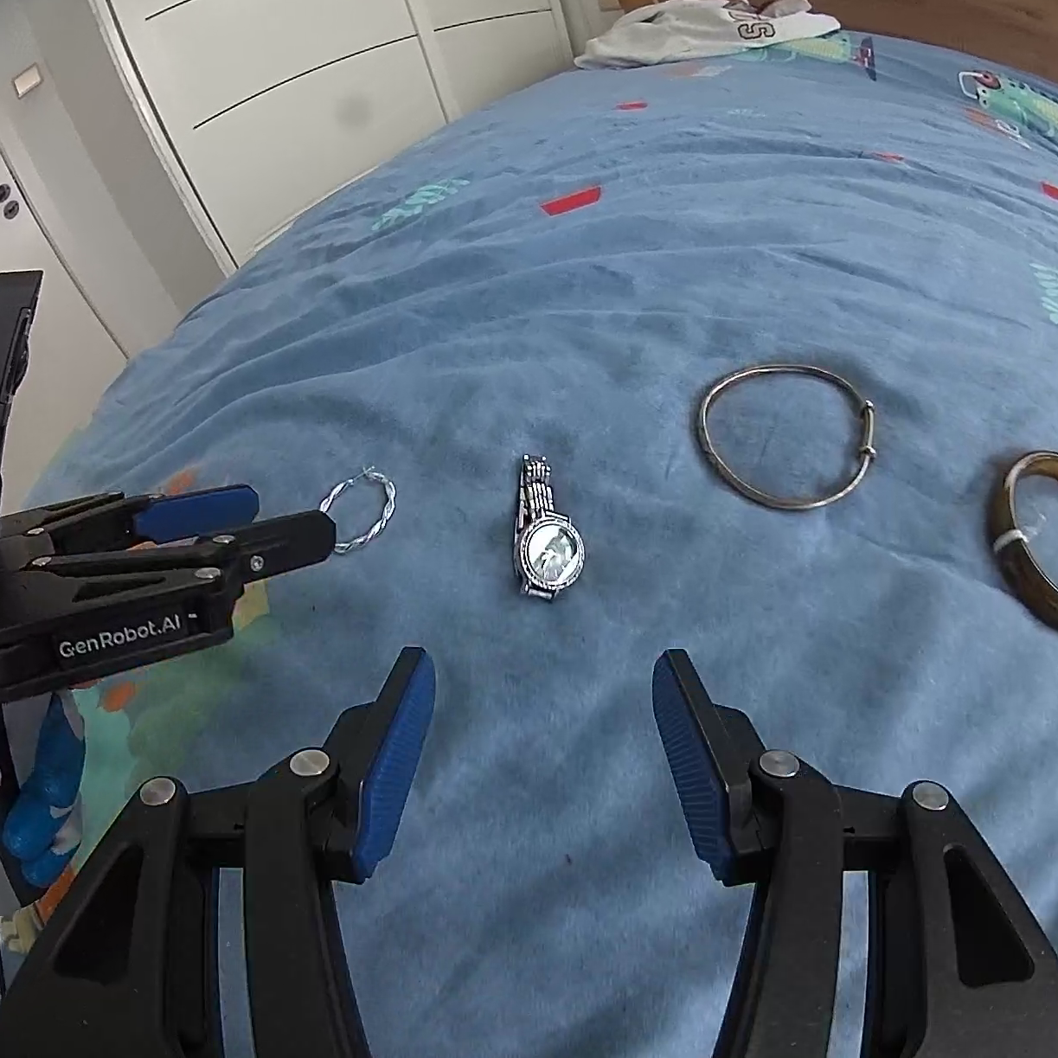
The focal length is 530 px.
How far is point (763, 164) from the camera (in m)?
0.327
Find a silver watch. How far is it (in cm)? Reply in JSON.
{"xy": [548, 548], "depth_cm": 17.7}
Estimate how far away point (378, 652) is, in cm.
17.3
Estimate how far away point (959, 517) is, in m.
0.141
